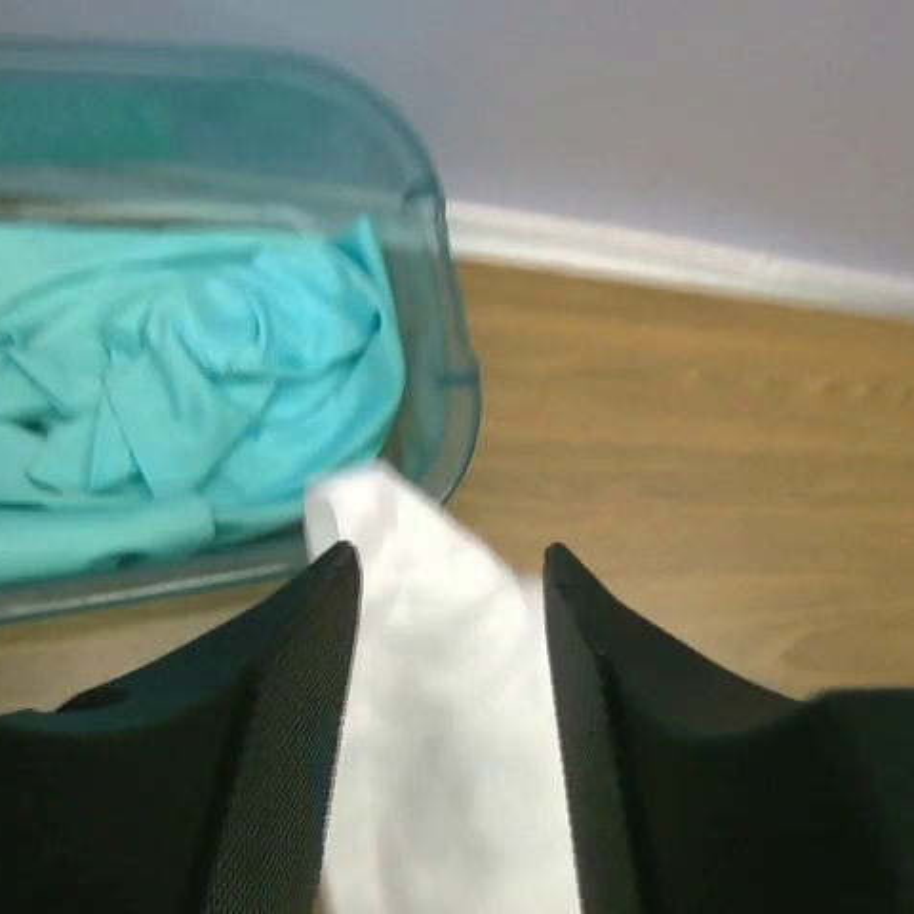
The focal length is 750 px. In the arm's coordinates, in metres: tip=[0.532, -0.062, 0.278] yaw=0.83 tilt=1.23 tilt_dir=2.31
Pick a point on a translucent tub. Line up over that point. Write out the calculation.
Translucent tub: at (69, 132)
Going straight down, the gripper lands at: (337, 664)
Offset right in the picture ≈ -0.149 m
Offset up in the picture ≈ 0.239 m
Picture right, in the arm's axes = (cos(yaw), sin(yaw)) = (cos(0.83), sin(0.83)) = (0.675, 0.738)
Picture up, in the arm's axes = (-sin(yaw), cos(yaw)) = (-0.738, 0.675)
Move = offset right · picture right + offset up · picture up = -0.149 · (0.675, 0.738) + 0.239 · (-0.738, 0.675) = (-0.277, 0.051) m
Target = tip + move = (0.532, -0.062) + (-0.277, 0.051) = (0.255, -0.011) m
Distance to move = √((-0.277)² + 0.051²) = 0.282 m
Lined up before moving (within 0.02 m)? 0.282 ≥ 0.02, so no
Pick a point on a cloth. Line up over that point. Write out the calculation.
Cloth: at (96, 398)
Going straight down, the gripper lands at: (337, 664)
Offset right in the picture ≈ -0.120 m
Offset up in the picture ≈ 0.110 m
Picture right, in the arm's axes = (cos(yaw), sin(yaw)) = (cos(0.83), sin(0.83)) = (0.675, 0.738)
Picture up, in the arm's axes = (-sin(yaw), cos(yaw)) = (-0.738, 0.675)
Move = offset right · picture right + offset up · picture up = -0.120 · (0.675, 0.738) + 0.110 · (-0.738, 0.675) = (-0.162, -0.014) m
Target = tip + move = (0.532, -0.062) + (-0.162, -0.014) = (0.370, -0.076) m
Distance to move = √((-0.162)² + (-0.014)²) = 0.163 m
Lined up before moving (within 0.02 m)? 0.163 ≥ 0.02, so no
